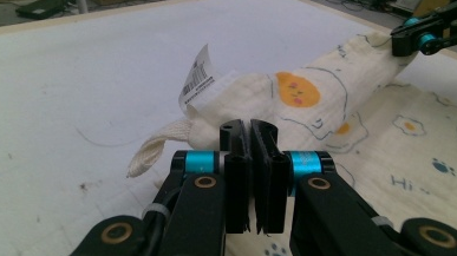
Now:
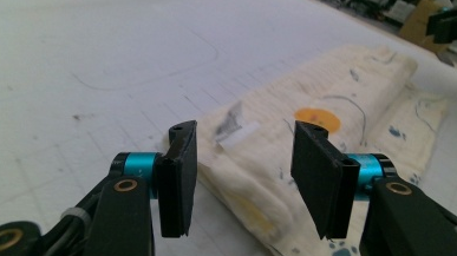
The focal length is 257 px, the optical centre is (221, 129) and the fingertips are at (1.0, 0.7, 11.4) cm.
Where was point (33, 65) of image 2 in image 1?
[35, 124]
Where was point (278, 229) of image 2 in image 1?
out of view
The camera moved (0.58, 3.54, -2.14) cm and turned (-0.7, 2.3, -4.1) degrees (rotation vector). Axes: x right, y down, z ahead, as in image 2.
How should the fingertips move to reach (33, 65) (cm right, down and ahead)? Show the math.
Match in image 1: (35, 124)
Lens distortion: small
Without the rotation = (35, 124) rotated by (0.7, -2.3, 4.1) degrees = (20, 107)
Parallax in y = 107 − 65 = 42 px
Pixels from centre = 107 − 129 = -22 px
Depth = (focal length × move down − pixels from centre × move ahead) / parallax = (257 × 3.54 − (-22) × (-2.14)) / 42 = (909.78 − 47.08) / 42 = 862.7 / 42 = 20.5 cm
Right of the camera = (x − centre x) × depth / focal length = (33 − 221) × 20.5 / 257 = -15.0 cm
Down from the camera = (y − centre y) × depth / focal length = (65 − 129) × 20.5 / 257 = -5.1 cm
From the fingertips = (right, down, depth) − fingertips = (-15.0, -5.1, 20.5) − (1.0, 0.7, 11.4) = (-16.0, -5.8, 9.1) cm
Between the fingers? no
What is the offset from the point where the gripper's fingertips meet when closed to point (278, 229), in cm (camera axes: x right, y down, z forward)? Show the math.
Match in image 1: out of view, so can't triangulate
Estimated depth ≈ 13.5 cm
Right of the camera = (x − centre x) × depth / focal length = (278 − 221) × 13.5 / 257 = 3.0 cm
Down from the camera = (y − centre y) × depth / focal length = (229 − 129) × 13.5 / 257 = 5.3 cm
From the fingertips = (right, down, depth) − fingertips = (3.0, 5.3, 13.5) − (1.0, 0.7, 11.4) = (2.0, 4.6, 2.1) cm
Between the fingers? no
